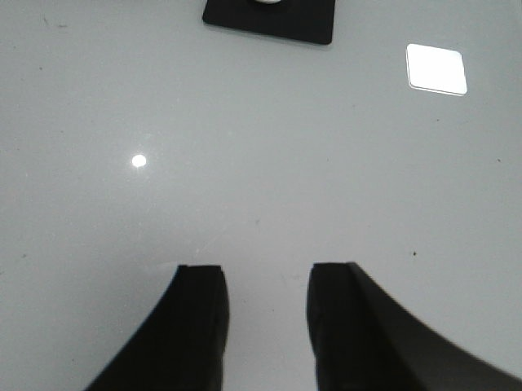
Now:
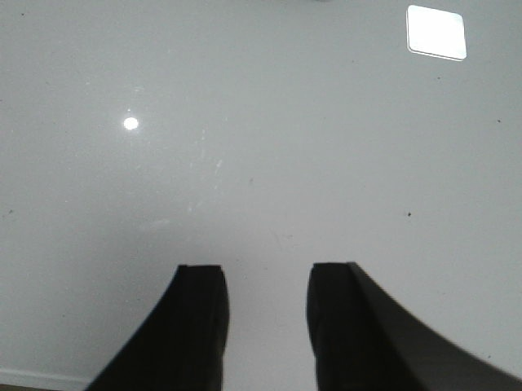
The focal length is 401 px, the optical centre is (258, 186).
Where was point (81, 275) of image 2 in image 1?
[90, 320]
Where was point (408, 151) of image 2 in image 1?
[412, 187]
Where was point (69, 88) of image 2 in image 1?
[82, 137]
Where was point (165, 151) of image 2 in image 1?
[172, 194]
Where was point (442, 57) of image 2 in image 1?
[443, 92]
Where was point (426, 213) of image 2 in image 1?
[433, 250]
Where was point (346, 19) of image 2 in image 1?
[346, 61]
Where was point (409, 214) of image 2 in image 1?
[414, 254]
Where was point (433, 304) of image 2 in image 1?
hidden
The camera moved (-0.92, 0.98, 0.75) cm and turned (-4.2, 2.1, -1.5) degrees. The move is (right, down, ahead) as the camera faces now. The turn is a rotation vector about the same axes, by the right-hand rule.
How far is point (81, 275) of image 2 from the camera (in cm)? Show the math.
Match in image 1: (90, 320)
Lens distortion: small
Corrected for the turn = (90, 320) rotated by (4.2, -2.1, 1.5) degrees = (73, 285)
Parallax in y = 285 − 275 = 10 px
Pixels from centre = 285 − 186 = 99 px
Depth = (focal length × move down − pixels from centre × move ahead) / parallax = (401 × 0.98 − 99 × 0.75) / 10 = (392.98 − 74.25) / 10 = 318.73 / 10 = 31.9 cm
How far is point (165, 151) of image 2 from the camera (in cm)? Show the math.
Match in image 1: (172, 194)
Lens distortion: small
Corrected for the turn = (172, 194) rotated by (4.2, -2.1, 1.5) degrees = (157, 162)
Parallax in y = 162 − 151 = 11 px
Pixels from centre = 162 − 186 = -24 px
Depth = (focal length × move down − pixels from centre × move ahead) / parallax = (401 × 0.98 − (-24) × 0.75) / 11 = (392.98 − (-18)) / 11 = 410.98 / 11 = 37.4 cm
